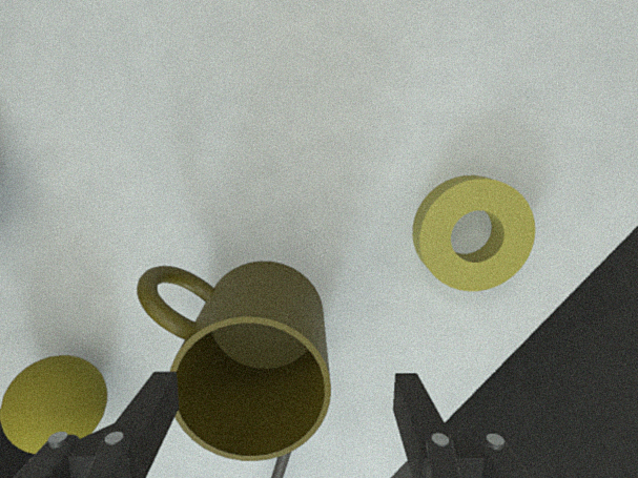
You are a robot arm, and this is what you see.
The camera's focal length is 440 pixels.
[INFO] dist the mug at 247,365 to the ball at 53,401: 4.4 inches
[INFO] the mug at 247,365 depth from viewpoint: 11.7 inches
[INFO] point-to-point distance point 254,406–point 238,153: 5.9 inches
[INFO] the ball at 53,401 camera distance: 9.8 inches
